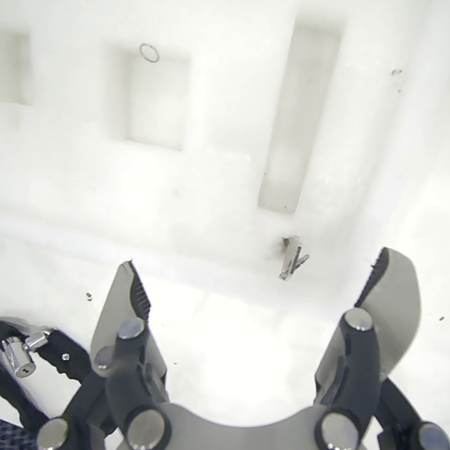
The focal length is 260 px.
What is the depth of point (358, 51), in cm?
11.8
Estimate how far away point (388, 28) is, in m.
0.11
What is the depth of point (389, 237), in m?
0.18
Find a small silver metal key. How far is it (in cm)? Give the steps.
Position in the image: (293, 258)
Endpoints: (293, 273), (296, 235)
Span in pixels = √((296 − 293)² + (273 − 235)²) = 38 px
Physical span ≈ 2.3 cm
Distance = focal length × physical span / span in pixels = 260 × 2.3 / 38 = 15.7 cm
